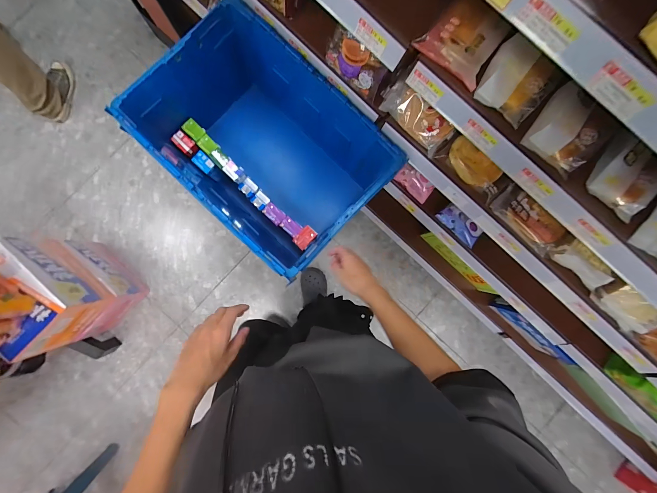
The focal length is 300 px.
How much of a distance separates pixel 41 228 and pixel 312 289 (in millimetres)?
1365

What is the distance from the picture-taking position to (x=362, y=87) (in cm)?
67.4

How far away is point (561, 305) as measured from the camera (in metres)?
0.776

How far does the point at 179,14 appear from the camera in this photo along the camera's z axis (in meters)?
1.093

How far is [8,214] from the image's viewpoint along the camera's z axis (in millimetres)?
1458

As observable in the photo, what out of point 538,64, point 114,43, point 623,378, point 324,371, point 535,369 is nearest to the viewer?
point 324,371

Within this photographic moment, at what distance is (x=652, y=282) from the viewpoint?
1.677 ft

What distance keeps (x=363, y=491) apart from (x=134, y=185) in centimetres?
166.4

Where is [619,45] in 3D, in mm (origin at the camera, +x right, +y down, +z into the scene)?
(278, -193, 288)

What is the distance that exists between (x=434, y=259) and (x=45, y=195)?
6.232 ft

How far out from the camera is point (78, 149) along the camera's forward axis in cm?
148.5

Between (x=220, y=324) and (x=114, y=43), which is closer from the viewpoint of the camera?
(x=220, y=324)

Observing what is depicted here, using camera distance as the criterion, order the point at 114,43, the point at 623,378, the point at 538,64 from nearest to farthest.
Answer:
the point at 538,64 → the point at 623,378 → the point at 114,43

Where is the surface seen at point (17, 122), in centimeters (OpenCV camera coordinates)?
(-154.1, -61.3, 148.1)

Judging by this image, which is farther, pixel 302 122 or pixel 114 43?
pixel 114 43

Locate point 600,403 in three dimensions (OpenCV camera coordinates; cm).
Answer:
(115.6, 67.0, 127.8)

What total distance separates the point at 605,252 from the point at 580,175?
5.65 inches

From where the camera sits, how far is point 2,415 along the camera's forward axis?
1391 millimetres

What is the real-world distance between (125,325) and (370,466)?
1.546 metres

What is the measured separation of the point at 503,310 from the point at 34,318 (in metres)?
1.707

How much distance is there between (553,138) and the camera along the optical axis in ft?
1.460

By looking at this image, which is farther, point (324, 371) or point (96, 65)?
point (96, 65)

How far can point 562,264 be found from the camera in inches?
27.71
